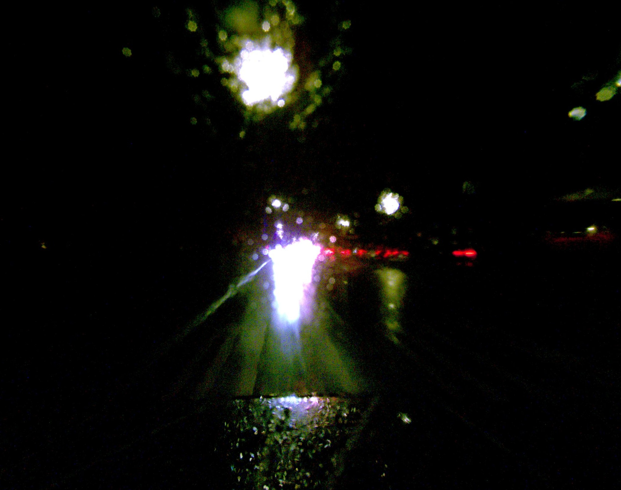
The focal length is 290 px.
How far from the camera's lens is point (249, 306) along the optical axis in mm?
8155

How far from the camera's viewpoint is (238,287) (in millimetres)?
11404

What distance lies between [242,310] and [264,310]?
0.63 m

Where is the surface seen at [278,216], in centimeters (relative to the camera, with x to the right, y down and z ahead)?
(-551, -490, 4901)

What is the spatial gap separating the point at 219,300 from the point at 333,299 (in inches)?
139

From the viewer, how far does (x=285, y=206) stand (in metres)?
29.9

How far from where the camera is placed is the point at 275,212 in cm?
4853

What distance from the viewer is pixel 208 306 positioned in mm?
7616

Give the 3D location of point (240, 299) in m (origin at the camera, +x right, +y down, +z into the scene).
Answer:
(-2.34, 1.80, 9.31)

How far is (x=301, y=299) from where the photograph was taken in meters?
9.50

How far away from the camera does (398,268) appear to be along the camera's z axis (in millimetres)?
19247

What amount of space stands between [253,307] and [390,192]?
80.0 m

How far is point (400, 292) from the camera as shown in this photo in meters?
10.7

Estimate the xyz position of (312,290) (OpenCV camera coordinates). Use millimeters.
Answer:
(38, 1775, 11339)

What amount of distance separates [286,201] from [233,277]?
1517 cm

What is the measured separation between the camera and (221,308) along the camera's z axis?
8.12 meters

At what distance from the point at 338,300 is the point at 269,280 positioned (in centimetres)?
642
